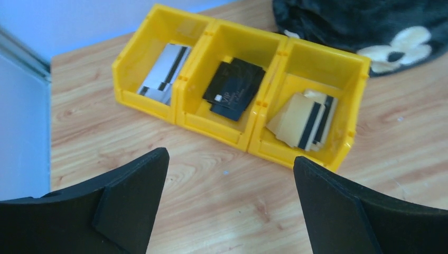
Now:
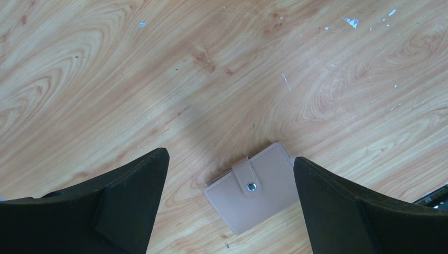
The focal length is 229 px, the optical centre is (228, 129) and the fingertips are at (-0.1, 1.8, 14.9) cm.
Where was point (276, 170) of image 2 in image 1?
out of view
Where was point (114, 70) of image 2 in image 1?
[193, 197]
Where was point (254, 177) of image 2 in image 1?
out of view
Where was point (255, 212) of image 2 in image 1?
out of view
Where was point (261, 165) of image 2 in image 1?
out of view
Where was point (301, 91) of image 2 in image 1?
out of view
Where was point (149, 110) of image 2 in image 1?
[207, 237]
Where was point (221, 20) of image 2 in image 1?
[282, 187]
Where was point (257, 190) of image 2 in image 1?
out of view
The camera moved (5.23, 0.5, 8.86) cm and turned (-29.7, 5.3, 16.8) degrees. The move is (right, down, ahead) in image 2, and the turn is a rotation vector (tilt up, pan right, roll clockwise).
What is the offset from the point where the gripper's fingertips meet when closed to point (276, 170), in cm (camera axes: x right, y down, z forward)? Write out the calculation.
In image 1: out of view, so can't triangulate
Depth ≈ 25.6 cm
Right of the camera = (x - centre x) * depth / focal length = (276 - 228) * 25.6 / 229 = 5.4 cm
Down from the camera = (y - centre y) * depth / focal length = (170 - 129) * 25.6 / 229 = 4.6 cm
Offset = (right, down, depth) - fingertips = (5.4, 4.6, 25.6) - (-0.1, 1.8, 14.9) = (5.5, 2.8, 10.7) cm
Would closing now pinch that exact spot? no
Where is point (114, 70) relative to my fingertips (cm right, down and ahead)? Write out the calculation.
In image 1: (193, 197)
Lens distortion: small
Without the rotation = (193, 197) rotated by (29.7, -5.3, -16.8) degrees = (176, 88)
Shift in x = 176 - 114 = 62 px
Pixels from centre = 176 - 228 = -52 px
Depth = (focal length * move right - pixels from centre * move ahead) / shift = (229 * 5.23 - (-52) * 8.86) / 62 = (1197.67 - (-460.72)) / 62 = 1658.39 / 62 = 26.7 cm
Right of the camera = (x - centre x) * depth / focal length = (114 - 228) * 26.7 / 229 = -13.3 cm
Down from the camera = (y - centre y) * depth / focal length = (70 - 129) * 26.7 / 229 = -6.9 cm
Offset = (right, down, depth) - fingertips = (-13.3, -6.9, 26.7) - (-0.1, 1.8, 14.9) = (-13.2, -8.7, 11.8) cm
Would closing now pinch that exact spot? no
